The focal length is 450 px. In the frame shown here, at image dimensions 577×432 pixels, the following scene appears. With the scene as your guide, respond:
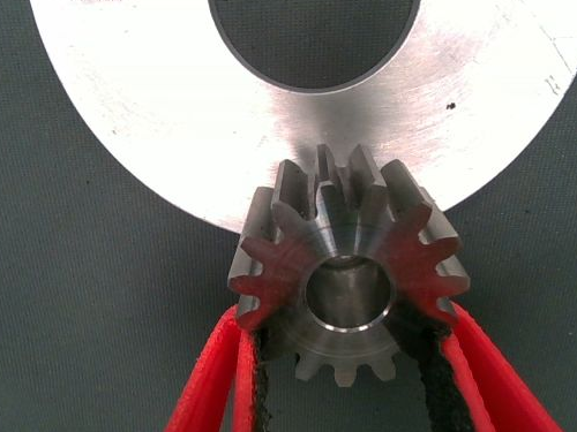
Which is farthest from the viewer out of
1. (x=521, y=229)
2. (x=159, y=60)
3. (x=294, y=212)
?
(x=521, y=229)

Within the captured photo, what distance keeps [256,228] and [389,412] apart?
0.115 metres

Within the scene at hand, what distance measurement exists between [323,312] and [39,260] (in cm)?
10.4

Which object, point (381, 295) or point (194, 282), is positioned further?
point (194, 282)

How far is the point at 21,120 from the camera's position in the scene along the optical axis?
12.5 centimetres

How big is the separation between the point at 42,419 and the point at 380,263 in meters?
0.155

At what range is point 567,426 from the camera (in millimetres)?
159

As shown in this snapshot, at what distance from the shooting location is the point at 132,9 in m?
0.106

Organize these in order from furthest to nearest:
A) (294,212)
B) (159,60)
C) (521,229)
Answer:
(521,229) > (159,60) > (294,212)

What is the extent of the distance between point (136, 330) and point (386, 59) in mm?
115

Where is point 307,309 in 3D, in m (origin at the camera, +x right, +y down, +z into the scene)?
(0.004, 0.017, 0.081)

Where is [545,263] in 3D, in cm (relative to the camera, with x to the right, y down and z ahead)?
(8.0, 1.5, 13.6)

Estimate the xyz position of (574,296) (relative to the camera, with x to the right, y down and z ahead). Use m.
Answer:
(0.092, 0.026, 0.140)

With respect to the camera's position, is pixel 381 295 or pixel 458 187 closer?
pixel 381 295

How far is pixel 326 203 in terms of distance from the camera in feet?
0.241

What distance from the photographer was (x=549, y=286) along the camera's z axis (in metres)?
0.139

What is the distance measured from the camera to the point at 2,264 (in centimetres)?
14.3

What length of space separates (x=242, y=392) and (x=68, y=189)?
0.092 metres

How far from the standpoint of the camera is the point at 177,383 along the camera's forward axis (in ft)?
0.520

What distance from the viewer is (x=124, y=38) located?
0.109 meters

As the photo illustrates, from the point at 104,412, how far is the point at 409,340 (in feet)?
0.429

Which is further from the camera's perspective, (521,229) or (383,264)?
(521,229)

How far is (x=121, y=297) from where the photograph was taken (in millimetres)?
146
